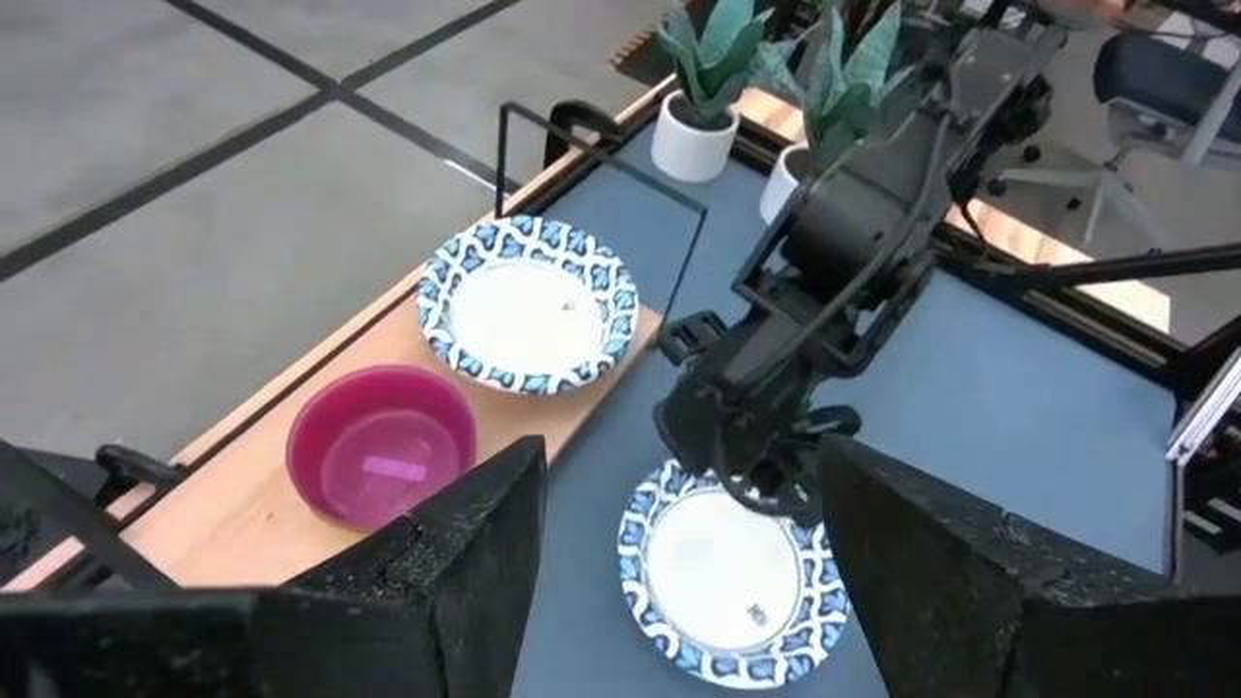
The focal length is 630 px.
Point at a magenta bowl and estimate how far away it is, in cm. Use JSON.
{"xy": [381, 435], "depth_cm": 44.8}
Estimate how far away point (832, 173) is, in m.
0.316
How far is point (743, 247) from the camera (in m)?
0.776
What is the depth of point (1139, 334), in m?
0.779
